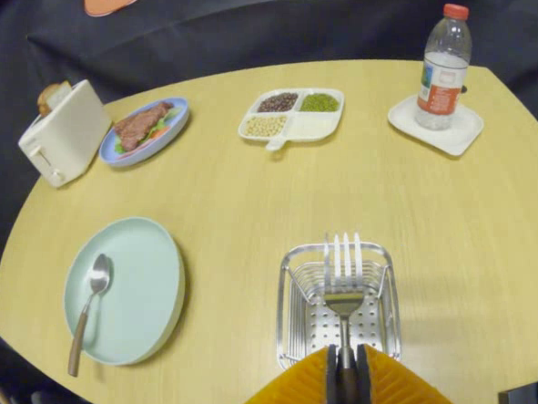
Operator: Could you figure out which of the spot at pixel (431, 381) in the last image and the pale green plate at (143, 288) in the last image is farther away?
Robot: Looks like the pale green plate at (143, 288) in the last image.
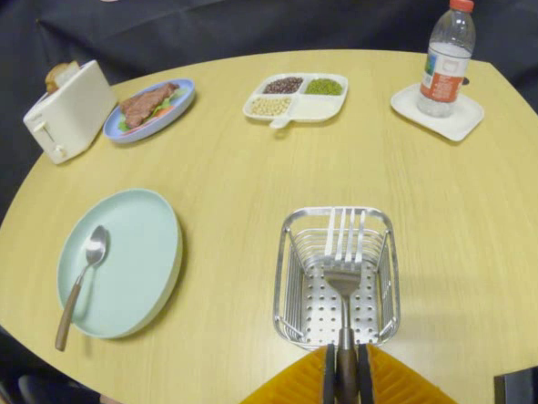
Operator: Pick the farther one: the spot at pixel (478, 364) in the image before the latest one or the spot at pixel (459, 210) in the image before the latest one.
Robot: Farther: the spot at pixel (459, 210) in the image before the latest one
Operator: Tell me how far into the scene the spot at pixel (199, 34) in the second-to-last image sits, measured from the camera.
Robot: Estimated at 717 mm.
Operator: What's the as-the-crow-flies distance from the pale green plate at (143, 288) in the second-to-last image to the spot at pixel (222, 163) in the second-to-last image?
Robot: I'd say 237 mm.
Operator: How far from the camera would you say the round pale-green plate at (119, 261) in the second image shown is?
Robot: It's roughly 328 mm from the lens.
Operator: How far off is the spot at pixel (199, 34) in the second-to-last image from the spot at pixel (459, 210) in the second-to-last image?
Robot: Somewhere around 853 mm.
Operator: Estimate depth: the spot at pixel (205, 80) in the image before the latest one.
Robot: 719 mm, roughly.
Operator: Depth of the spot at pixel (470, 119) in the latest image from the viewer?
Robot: Roughly 363 mm.
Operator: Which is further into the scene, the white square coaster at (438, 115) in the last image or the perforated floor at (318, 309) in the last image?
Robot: The white square coaster is deeper.
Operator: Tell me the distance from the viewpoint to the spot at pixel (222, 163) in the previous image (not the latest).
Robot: Looks like 449 mm.
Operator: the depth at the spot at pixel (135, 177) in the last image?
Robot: It's roughly 443 mm from the lens.
